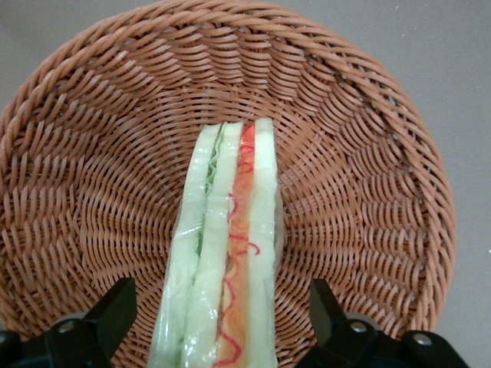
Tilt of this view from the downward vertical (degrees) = 9
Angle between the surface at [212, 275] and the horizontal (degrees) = 43
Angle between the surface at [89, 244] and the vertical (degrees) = 82
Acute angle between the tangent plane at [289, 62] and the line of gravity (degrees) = 28
